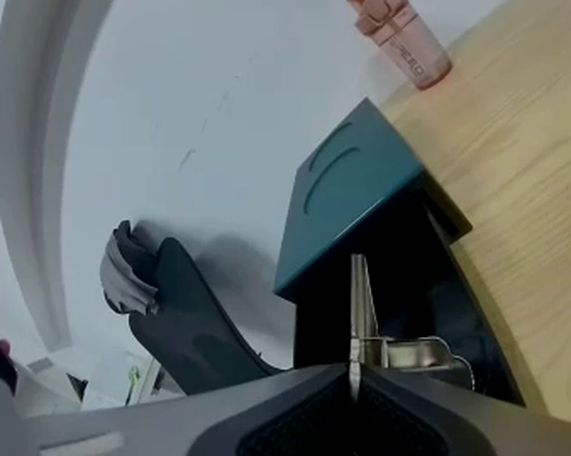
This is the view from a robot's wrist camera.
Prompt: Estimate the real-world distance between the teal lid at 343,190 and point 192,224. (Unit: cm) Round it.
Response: roughly 65 centimeters

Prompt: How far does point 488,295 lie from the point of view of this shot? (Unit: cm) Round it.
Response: roughly 11 centimeters

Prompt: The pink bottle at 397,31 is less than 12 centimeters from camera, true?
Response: no

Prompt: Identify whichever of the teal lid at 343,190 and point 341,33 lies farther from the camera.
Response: point 341,33

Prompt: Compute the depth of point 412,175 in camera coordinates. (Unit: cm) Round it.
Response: roughly 14 centimeters

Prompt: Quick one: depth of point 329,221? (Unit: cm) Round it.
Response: roughly 20 centimeters

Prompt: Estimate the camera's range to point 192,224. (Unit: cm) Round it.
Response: roughly 78 centimeters

